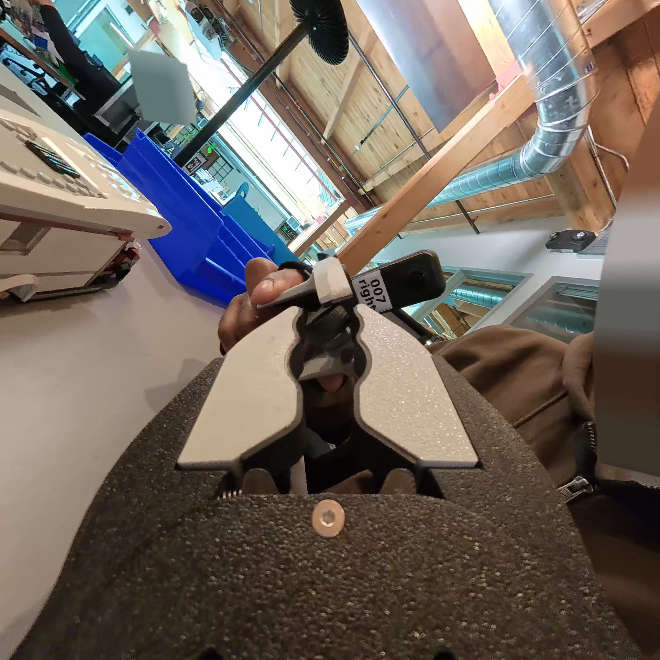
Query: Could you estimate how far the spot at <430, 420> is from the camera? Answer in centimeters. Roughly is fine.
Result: Approx. 7 cm
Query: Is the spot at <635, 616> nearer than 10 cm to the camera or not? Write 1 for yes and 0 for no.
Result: 0
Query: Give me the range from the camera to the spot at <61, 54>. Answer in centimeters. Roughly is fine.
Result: Approx. 164 cm
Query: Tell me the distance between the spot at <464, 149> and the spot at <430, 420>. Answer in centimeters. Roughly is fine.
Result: Approx. 228 cm
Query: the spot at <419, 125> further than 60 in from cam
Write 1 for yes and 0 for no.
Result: 1
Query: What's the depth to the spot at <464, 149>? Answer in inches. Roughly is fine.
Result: Approx. 71 in
